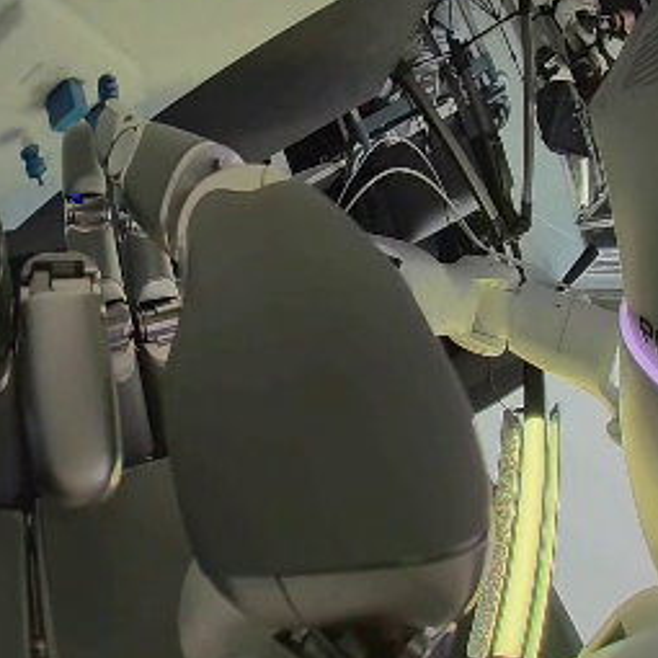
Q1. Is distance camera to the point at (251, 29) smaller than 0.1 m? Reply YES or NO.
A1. NO

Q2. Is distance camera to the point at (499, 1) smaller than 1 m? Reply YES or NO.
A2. NO

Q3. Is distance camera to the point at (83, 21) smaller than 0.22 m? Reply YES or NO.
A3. YES

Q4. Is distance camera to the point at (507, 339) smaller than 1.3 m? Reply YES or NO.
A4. YES

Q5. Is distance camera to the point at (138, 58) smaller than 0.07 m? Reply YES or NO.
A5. NO

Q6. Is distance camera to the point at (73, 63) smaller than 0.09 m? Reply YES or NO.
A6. NO

